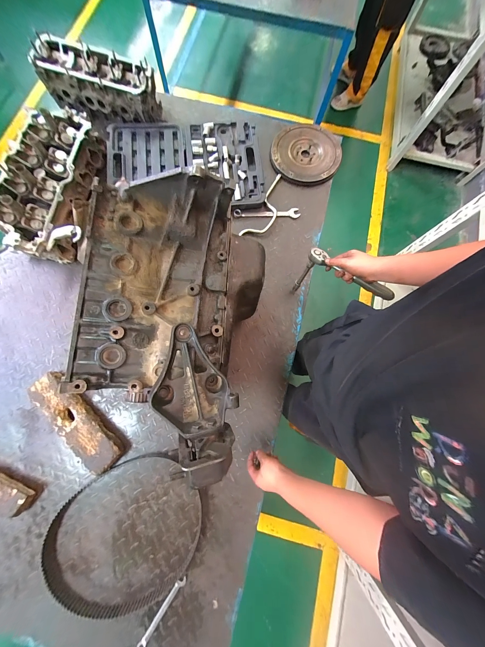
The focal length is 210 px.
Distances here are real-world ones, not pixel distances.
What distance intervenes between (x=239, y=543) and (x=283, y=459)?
0.727 m

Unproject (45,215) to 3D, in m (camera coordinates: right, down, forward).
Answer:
(-0.601, -0.329, 0.651)

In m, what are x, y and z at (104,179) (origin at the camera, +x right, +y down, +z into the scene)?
(-0.530, -0.551, 0.819)

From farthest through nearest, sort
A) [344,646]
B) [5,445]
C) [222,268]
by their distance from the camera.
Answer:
[344,646]
[5,445]
[222,268]

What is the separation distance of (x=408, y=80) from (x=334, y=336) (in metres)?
2.658

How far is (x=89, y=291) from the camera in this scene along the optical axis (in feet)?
1.357

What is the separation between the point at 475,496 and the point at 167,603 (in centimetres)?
77.1

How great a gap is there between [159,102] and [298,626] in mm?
2508

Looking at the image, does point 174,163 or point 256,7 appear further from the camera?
point 256,7

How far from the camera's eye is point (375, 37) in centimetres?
142.3

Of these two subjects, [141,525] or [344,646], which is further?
[344,646]

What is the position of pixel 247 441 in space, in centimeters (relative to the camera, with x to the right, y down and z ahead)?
(1.4, 35.0, 63.4)

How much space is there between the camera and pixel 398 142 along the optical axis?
1.598 m

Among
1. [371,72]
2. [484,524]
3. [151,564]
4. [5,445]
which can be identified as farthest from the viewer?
[371,72]

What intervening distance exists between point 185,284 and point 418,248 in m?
1.283

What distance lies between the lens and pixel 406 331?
0.268 meters

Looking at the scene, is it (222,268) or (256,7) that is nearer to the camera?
(222,268)

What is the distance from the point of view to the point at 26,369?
662 mm

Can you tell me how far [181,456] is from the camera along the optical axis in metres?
0.321

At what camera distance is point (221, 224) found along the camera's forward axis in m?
0.479

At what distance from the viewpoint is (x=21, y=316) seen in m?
0.696

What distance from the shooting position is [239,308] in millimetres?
559

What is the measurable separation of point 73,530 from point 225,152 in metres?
1.276
